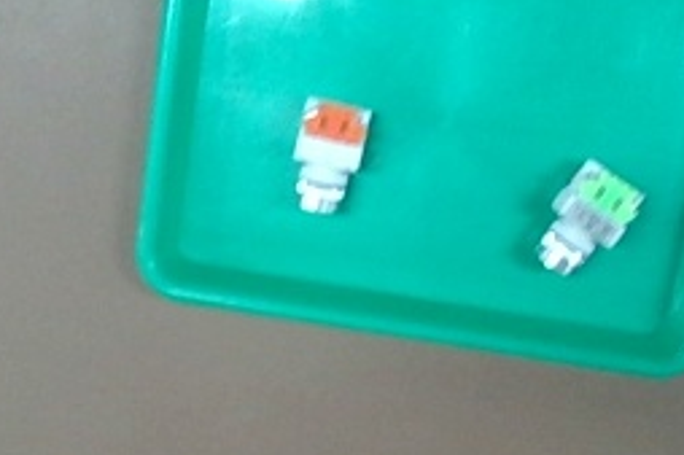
Which side edge of the image does the light-green block near (601,200) fail to be nearer to than the orange block near (332,154), left or right?
Options: right | left
left
Suppose something hits the orange block near (332,154) on the side next to the light-green block near (601,200). Does the orange block near (332,154) move left or right in the image?
Options: left | right
left
